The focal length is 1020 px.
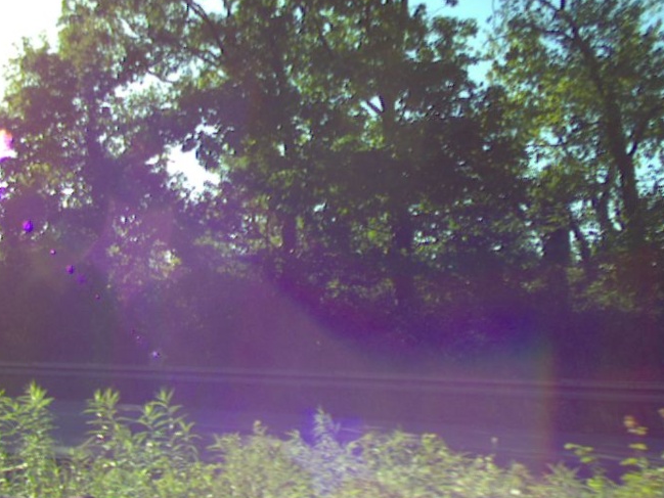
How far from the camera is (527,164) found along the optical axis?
2073 centimetres

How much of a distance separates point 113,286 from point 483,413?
42.4ft

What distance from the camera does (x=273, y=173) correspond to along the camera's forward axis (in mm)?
23415

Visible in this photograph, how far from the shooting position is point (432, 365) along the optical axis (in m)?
21.1

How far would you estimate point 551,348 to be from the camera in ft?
67.2

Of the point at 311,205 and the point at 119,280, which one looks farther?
the point at 119,280

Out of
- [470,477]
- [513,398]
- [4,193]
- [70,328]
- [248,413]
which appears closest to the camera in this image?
[470,477]

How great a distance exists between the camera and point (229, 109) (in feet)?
65.7

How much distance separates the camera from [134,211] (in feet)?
94.6

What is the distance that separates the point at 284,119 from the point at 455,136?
3294 mm

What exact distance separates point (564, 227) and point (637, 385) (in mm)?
11183

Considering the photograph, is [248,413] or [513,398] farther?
[248,413]

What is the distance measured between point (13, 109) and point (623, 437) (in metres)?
17.5

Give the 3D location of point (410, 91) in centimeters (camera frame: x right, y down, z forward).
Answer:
(140, -292, 2053)

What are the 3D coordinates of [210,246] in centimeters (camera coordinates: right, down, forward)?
(-358, -7, 3002)

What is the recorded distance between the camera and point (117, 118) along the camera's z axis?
89.7 ft

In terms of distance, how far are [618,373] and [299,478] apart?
9.79m

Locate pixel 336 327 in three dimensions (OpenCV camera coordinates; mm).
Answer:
(39, 1688, 23104)

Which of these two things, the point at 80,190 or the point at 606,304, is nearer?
the point at 606,304

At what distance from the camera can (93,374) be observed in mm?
21932

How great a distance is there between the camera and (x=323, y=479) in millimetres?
11573

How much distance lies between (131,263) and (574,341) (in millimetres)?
13723

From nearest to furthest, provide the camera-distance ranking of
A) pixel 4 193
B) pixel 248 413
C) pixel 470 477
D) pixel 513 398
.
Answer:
1. pixel 470 477
2. pixel 513 398
3. pixel 248 413
4. pixel 4 193
